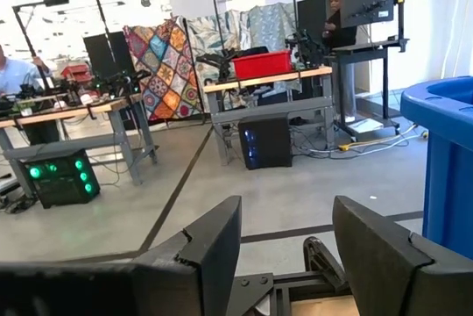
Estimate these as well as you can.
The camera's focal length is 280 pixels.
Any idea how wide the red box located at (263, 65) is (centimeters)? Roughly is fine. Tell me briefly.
The red box located at (263, 65) is roughly 19 centimeters across.
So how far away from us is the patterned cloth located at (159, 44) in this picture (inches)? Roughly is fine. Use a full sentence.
The estimated depth of the patterned cloth located at (159, 44) from the camera is 183 inches.
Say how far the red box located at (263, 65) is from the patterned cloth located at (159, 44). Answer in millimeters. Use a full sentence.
The vector from the red box located at (263, 65) to the patterned cloth located at (159, 44) has a length of 2804 millimeters.
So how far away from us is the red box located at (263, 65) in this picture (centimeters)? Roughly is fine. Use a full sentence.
From where the picture was taken, the red box located at (263, 65) is about 266 centimeters away.
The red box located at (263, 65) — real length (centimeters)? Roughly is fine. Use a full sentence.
The estimate for the length of the red box located at (263, 65) is 52 centimeters.
